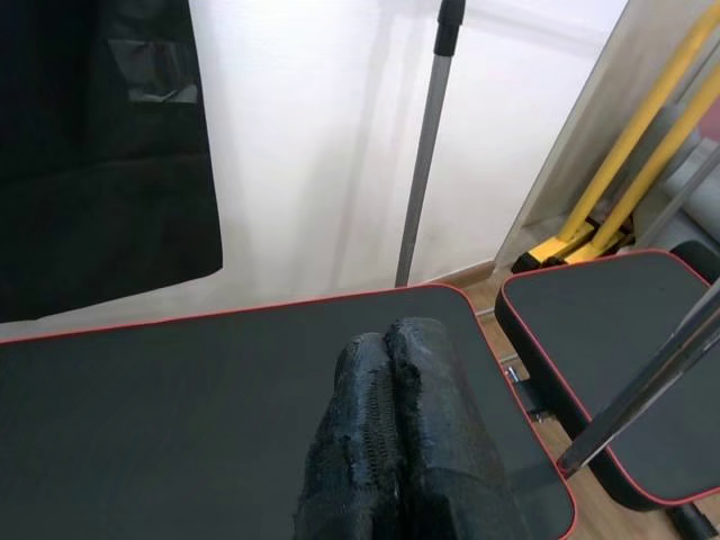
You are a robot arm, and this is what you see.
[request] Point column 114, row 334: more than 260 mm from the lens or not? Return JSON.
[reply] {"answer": true}
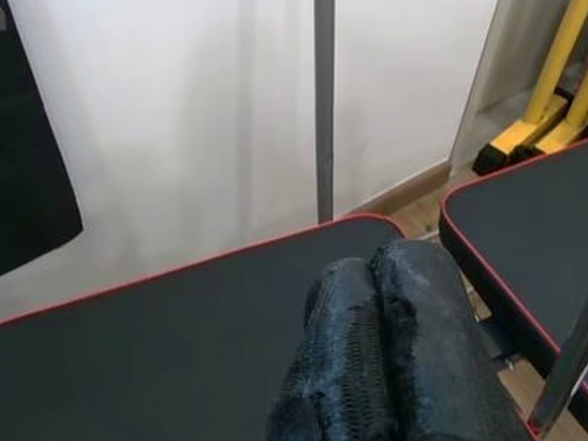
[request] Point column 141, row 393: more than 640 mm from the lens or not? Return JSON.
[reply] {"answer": false}
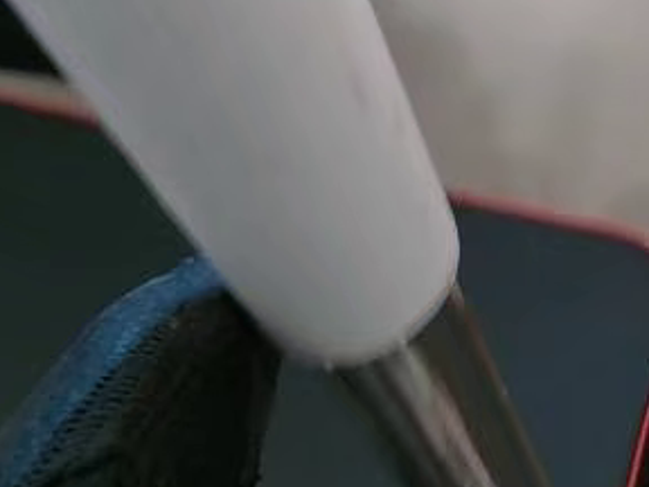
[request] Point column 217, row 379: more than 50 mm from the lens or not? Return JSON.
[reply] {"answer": true}
